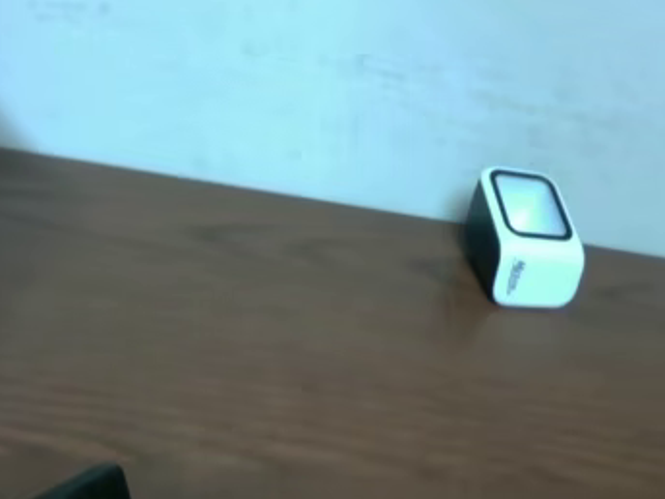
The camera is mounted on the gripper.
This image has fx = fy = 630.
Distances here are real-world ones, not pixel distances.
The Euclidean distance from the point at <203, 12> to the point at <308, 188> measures 0.187m.
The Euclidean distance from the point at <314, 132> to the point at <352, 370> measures 0.269m.
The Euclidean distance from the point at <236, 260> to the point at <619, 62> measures 0.414m.
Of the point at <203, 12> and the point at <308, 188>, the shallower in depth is the point at <203, 12>.
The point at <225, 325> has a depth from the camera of 0.475m.
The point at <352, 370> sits 0.454m from the camera.
